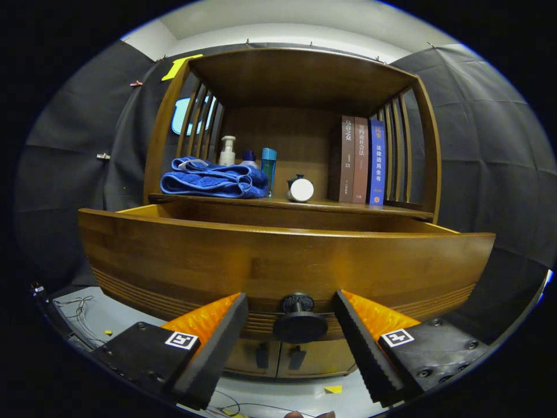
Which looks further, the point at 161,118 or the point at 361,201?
the point at 361,201

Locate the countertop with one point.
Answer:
[319,204]

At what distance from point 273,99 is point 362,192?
436 millimetres

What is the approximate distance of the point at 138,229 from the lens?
0.13m

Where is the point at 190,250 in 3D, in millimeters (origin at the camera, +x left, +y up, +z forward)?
(67, -35, 129)

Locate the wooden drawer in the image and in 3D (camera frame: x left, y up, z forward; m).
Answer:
[286, 265], at (-0.005, -0.045, 0.129)

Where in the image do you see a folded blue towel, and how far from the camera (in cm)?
[213, 178], 29.2 cm

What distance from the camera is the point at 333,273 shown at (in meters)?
0.13

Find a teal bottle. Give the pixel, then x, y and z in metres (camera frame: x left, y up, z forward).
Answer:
(268, 165), at (0.025, 0.128, 0.478)

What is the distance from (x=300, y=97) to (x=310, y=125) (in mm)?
124

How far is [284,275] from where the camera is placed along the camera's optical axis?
130 mm

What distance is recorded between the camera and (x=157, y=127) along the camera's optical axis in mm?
268

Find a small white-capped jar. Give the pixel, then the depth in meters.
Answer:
(300, 188), 0.304 meters

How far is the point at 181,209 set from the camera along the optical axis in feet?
1.10

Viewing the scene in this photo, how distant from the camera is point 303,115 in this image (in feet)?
1.91

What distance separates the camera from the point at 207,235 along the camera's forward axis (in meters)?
0.13

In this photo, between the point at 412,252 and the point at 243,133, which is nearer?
the point at 412,252

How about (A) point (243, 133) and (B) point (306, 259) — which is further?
(A) point (243, 133)

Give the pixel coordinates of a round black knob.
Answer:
(299,325)

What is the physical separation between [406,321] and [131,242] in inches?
8.57

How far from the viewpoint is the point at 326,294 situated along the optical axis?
13.1cm

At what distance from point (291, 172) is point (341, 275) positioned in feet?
1.67

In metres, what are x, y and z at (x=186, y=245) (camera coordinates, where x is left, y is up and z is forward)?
(0.070, -0.031, 0.129)
